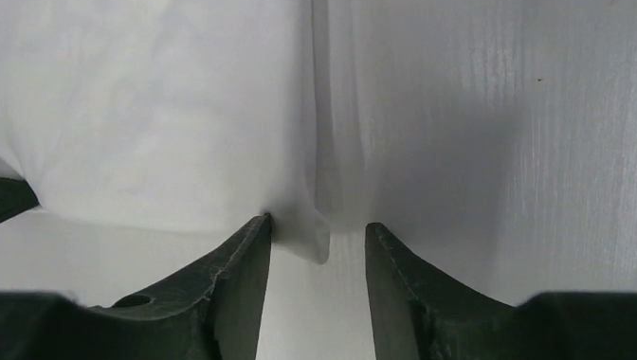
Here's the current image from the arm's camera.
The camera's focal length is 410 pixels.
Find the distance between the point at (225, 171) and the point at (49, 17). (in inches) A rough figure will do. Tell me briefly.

About 4 inches apart.

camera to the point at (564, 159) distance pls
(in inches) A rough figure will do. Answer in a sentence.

I'd estimate 5 inches.

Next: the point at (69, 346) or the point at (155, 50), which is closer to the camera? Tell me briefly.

The point at (69, 346), it seems.

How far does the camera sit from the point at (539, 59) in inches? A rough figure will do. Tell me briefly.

Approximately 4 inches.

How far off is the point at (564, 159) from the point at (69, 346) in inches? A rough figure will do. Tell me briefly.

Approximately 5 inches.

